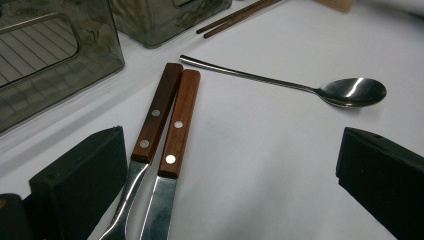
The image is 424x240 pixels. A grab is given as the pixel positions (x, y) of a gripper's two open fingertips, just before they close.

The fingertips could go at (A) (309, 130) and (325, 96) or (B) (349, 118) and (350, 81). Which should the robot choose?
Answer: B

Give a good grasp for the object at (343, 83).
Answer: [[346, 123], [347, 77]]

